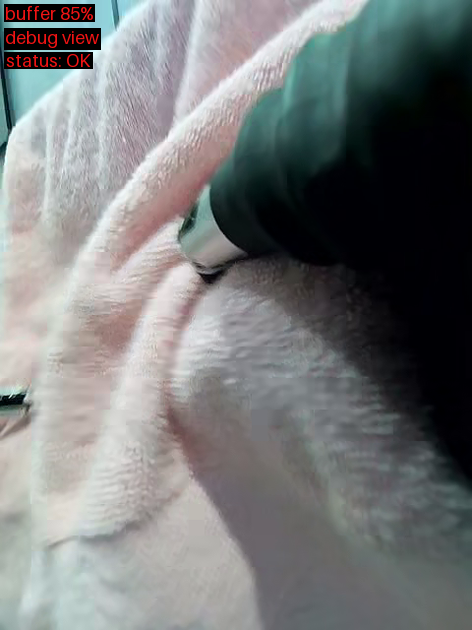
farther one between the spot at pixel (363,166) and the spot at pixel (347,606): the spot at pixel (347,606)
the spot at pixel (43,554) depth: 14.9cm
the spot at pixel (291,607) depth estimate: 10.6cm
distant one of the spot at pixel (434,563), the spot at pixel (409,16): the spot at pixel (434,563)
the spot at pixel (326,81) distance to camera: 7.5cm
